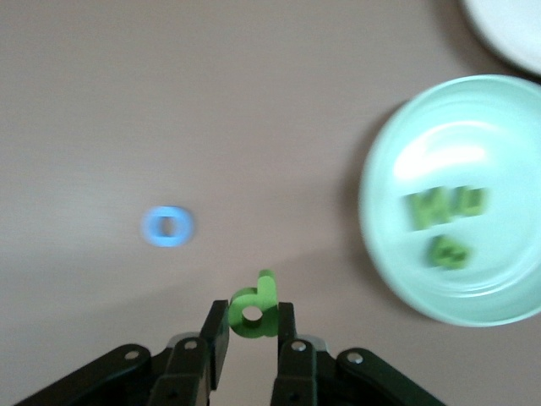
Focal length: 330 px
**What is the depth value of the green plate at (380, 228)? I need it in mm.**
279

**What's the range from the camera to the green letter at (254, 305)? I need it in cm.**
15.3

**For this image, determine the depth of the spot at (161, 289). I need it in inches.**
10.8

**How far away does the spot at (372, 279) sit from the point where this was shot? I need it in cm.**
28.1

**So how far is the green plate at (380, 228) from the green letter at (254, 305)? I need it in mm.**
164

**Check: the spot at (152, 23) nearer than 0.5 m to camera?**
Yep

